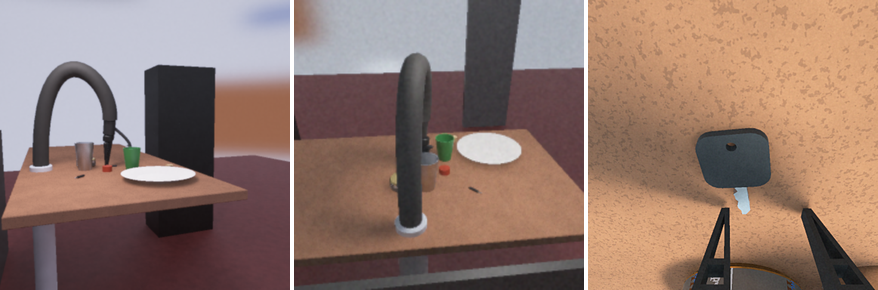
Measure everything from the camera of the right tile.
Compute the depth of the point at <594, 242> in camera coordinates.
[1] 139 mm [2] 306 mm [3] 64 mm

[1] 139 mm

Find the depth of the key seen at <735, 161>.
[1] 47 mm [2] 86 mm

[2] 86 mm

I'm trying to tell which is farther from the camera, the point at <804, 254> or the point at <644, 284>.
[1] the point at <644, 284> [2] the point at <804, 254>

[1] the point at <644, 284>

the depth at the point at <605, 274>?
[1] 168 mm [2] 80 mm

[1] 168 mm

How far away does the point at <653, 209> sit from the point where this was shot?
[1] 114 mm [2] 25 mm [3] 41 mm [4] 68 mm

[1] 114 mm

